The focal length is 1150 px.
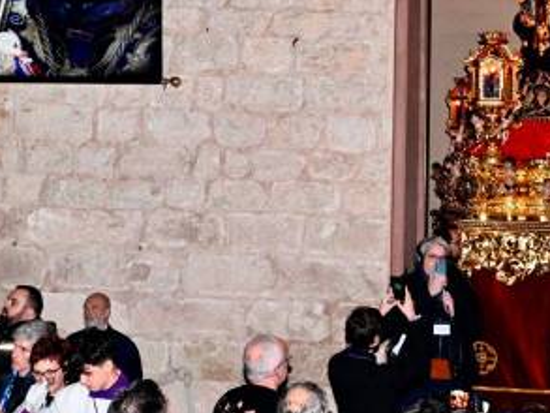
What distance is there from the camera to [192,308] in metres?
8.08

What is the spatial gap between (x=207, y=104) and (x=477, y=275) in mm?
3187

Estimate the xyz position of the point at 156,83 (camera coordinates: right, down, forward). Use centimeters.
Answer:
(-84, -87, 822)

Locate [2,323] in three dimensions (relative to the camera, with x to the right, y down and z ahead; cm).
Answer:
(-160, 69, 685)

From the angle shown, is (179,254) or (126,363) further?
(179,254)

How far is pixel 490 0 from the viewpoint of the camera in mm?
15369

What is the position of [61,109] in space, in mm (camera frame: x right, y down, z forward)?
(-1529, -693, 8308)

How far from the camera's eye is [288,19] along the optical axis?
26.8 feet

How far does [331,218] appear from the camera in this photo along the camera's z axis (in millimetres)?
8016

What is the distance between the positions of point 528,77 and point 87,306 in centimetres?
690

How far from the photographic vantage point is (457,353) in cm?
704

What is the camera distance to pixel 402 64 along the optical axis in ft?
26.3

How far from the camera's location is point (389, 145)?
7.99m

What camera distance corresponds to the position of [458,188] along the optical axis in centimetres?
1044

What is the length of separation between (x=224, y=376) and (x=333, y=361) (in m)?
2.68

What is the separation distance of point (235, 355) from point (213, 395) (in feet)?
1.03

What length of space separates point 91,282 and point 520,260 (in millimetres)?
3667

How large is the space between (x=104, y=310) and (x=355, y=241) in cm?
189

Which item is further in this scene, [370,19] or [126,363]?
[370,19]

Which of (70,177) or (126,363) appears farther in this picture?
(70,177)

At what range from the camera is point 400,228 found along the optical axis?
26.1ft
